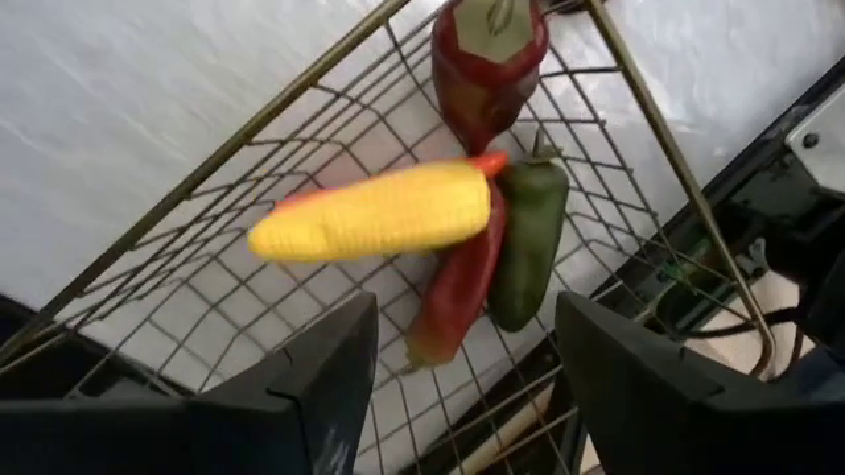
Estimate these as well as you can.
### How far ahead of the fingertips is the red pepper at <454, 293>, measured along the gripper's pointing direction?
A. 6 centimeters
B. 12 centimeters
B.

